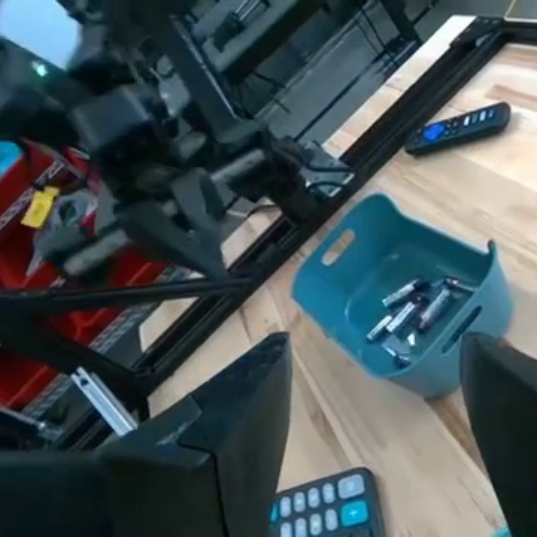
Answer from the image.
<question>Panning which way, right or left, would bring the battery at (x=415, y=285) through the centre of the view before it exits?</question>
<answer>right</answer>
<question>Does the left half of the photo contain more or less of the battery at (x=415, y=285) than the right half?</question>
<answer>less</answer>
